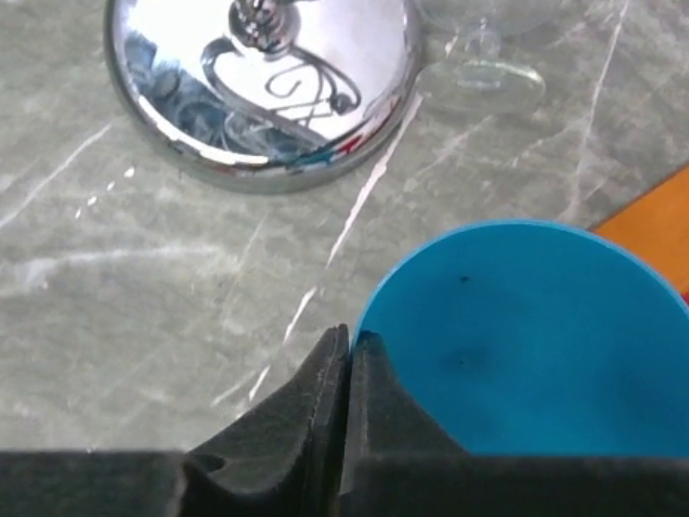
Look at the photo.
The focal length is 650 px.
depth at the surface at 6,86 - 0.308 m.
the surface at 508,369 vs the surface at 199,107 farther - The surface at 199,107.
the surface at 122,33 distance from the surface at 367,79 - 0.111 m.
the surface at 178,375 ↔ the surface at 634,33 distance - 0.282 m.
lens-to-surface at 634,33 distance - 0.324 m.
the surface at 122,33 depth (from camera) - 0.292 m.
the surface at 367,79 distance to camera - 0.302 m.
